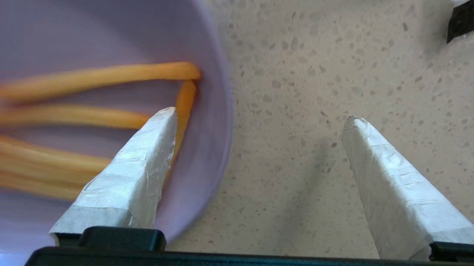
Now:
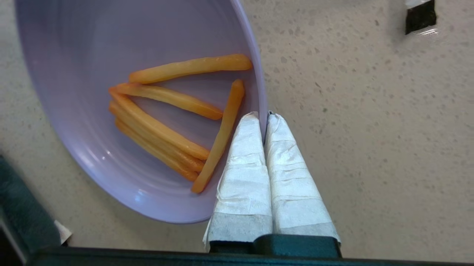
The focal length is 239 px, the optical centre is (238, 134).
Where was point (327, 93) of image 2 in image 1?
[337, 123]
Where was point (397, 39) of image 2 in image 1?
[432, 48]
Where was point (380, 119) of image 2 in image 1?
[405, 150]
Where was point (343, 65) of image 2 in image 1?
[357, 87]
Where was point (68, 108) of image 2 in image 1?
out of view
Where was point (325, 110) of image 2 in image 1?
[334, 145]
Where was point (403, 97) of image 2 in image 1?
[436, 122]
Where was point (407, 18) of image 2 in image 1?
[451, 20]
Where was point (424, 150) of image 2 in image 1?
[458, 183]
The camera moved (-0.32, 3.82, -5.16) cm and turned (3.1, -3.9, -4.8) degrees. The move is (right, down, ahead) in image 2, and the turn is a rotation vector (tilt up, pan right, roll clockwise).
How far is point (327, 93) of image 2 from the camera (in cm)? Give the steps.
In image 1: (337, 123)
Lens distortion: small
With the camera's turn undone = (337, 123) rotated by (-3.1, 3.9, 4.8) degrees = (357, 145)
Disparity in y = 145 - 93 = 52 px
Pixels from centre = 145 - 134 = 11 px
Depth = (focal length * move down - pixels from centre * move ahead) / disparity = (239 * 3.82 - 11 * (-5.16)) / 52 = (912.98 - (-56.76)) / 52 = 969.74 / 52 = 18.6 cm
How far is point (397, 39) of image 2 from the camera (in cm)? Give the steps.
In image 1: (432, 48)
Lens distortion: small
With the camera's turn undone = (432, 48) rotated by (-3.1, 3.9, 4.8) degrees = (463, 75)
Disparity in x = 463 - 397 = 66 px
Pixels from centre = 463 - 238 = 225 px
Depth = (focal length * move right - pixels from centre * move ahead) / disparity = (239 * (-0.32) - 225 * (-5.16)) / 66 = (-76.48 - (-1161)) / 66 = 1084.52 / 66 = 16.4 cm
